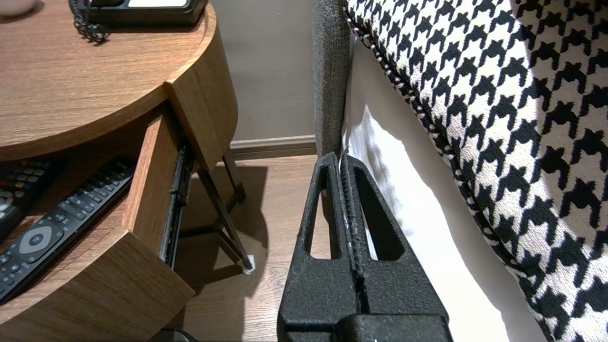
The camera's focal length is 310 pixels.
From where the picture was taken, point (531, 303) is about 7.0 inches away.
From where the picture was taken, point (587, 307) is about 6.0 inches away.
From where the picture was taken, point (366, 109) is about 15.8 inches away.
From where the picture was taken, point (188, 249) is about 34.0 inches away.
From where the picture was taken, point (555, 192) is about 6.7 inches away.
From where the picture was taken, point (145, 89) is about 13.1 inches away.
